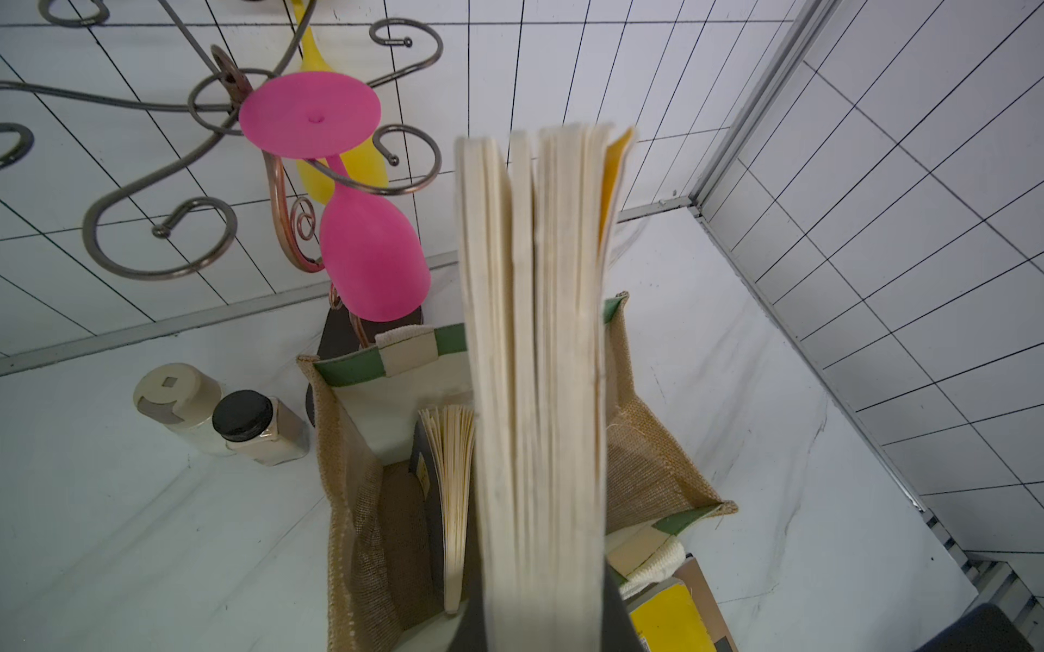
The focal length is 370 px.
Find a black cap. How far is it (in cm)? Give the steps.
Pixel: (244, 408)
Endpoints: (223, 398), (262, 432)
Span in pixels = √((262 − 223)² + (432 − 398)²) = 52 px
True span ≈ 4.5 cm
Depth = focal length × true span / span in pixels = 370 × 4.5 / 52 = 32.0 cm
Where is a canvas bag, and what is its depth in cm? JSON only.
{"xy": [371, 388], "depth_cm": 27.0}
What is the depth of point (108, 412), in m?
0.40
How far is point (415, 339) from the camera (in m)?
0.25
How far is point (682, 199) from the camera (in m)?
0.77
